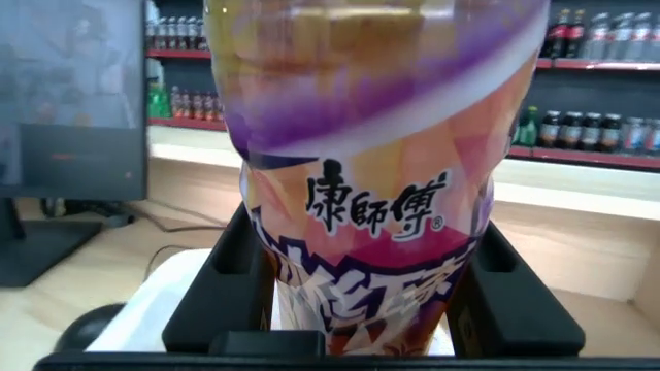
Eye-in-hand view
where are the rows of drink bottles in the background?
on the red-edged shelves
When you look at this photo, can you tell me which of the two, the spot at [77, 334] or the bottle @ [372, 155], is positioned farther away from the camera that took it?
The spot at [77, 334]
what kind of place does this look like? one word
shop
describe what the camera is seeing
A black gripper holds a colorful package with Chinese writing up close, with a monitor on a counter and shelves of bottled drinks behind it.
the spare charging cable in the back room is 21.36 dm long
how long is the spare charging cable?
The spare charging cable is 21.36 dm long.
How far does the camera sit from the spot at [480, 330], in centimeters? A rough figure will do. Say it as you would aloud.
Eight centimetres
